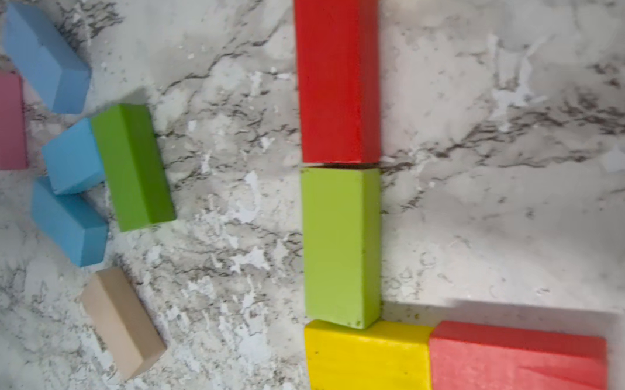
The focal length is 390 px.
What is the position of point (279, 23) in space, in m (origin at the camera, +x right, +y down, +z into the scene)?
(-0.012, -0.069, 0.185)

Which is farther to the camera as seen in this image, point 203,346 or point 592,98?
point 203,346

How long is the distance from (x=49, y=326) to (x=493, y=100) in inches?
14.49

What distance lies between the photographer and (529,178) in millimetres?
122

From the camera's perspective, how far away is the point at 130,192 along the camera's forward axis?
0.789ft

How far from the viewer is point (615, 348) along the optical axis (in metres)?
0.110

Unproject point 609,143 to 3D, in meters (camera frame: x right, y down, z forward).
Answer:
(0.093, -0.016, 0.106)

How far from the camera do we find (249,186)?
0.208m

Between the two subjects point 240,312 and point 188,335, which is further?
point 188,335

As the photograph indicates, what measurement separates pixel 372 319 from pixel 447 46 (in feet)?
0.341

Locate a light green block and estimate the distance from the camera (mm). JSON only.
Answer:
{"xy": [341, 245], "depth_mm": 158}

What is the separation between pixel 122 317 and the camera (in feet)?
0.868

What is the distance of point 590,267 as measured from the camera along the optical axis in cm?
11.2

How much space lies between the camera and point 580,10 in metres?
0.109

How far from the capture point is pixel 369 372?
15.6cm

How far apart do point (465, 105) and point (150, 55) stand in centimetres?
17.7

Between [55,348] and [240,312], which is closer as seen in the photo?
[240,312]

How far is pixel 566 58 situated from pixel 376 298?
0.110m
